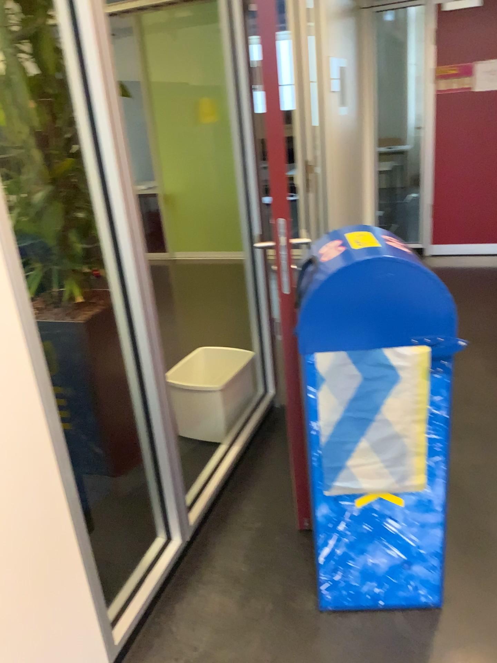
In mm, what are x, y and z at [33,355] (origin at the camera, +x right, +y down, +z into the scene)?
(-445, 64, 1148)

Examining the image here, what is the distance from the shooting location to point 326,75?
3.41m

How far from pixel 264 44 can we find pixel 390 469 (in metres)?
1.79

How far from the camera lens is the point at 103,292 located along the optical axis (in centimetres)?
226

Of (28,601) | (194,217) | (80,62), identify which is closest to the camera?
(28,601)

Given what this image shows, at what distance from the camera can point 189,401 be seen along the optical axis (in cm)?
250

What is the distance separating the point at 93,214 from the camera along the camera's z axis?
5.18 ft

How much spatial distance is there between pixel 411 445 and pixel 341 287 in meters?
0.47

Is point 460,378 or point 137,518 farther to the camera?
point 460,378

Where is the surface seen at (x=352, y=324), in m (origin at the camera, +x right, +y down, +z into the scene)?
(0.25, 0.00, 1.32)

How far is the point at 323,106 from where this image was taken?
3422mm

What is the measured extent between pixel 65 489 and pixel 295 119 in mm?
2574

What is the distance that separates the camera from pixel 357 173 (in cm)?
435

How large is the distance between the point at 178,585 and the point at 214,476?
44cm

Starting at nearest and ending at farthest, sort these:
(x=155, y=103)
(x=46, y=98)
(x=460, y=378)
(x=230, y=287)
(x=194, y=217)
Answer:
(x=46, y=98) → (x=155, y=103) → (x=194, y=217) → (x=230, y=287) → (x=460, y=378)

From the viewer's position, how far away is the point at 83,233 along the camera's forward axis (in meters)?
2.12

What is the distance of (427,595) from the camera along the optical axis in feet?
5.32

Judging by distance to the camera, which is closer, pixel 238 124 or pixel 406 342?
pixel 406 342

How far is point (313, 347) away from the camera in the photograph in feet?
4.43

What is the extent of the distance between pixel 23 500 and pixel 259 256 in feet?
5.36

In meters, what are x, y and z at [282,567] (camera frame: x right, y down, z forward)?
(0.12, 0.81, 1.83)

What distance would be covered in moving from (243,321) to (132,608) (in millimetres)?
1393

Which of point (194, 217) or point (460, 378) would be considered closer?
point (194, 217)
